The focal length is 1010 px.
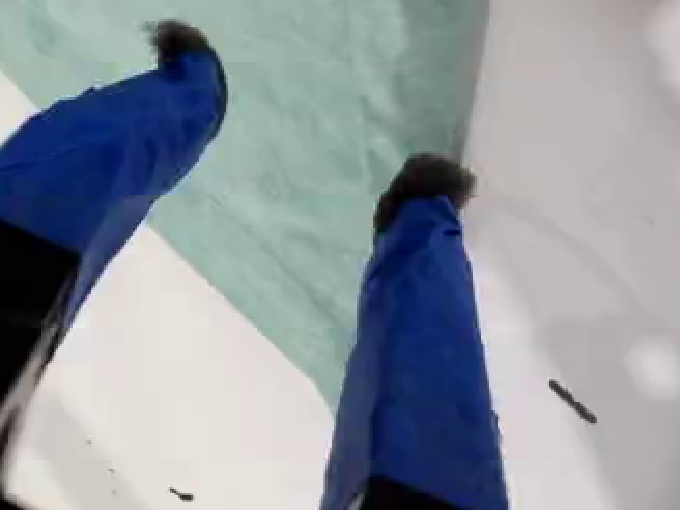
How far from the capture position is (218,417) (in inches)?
13.22

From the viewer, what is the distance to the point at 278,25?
0.288 m

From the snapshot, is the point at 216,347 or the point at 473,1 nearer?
the point at 473,1

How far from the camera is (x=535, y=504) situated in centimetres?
27.2

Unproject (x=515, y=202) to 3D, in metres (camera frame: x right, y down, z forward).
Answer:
(0.045, -0.013, 0.257)

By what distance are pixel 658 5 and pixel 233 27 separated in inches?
4.88

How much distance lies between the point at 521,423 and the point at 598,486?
25mm

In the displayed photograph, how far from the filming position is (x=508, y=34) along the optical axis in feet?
0.817

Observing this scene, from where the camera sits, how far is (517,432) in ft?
0.887

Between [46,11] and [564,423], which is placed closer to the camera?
[564,423]

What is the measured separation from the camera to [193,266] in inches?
12.94

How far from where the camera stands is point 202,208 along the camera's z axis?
32.2 centimetres

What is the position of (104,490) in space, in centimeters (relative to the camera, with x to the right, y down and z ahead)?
(-8.7, 8.7, 38.2)

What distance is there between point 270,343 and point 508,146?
103mm

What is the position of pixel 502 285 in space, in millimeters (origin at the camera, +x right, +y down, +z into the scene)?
(43, 8, 264)

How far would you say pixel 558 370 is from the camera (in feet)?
0.856

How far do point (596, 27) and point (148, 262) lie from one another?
17.1 centimetres

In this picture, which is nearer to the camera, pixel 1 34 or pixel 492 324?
pixel 492 324

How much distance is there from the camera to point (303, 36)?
0.284 m

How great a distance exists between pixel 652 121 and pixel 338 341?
110mm

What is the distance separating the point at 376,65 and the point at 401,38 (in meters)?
0.011
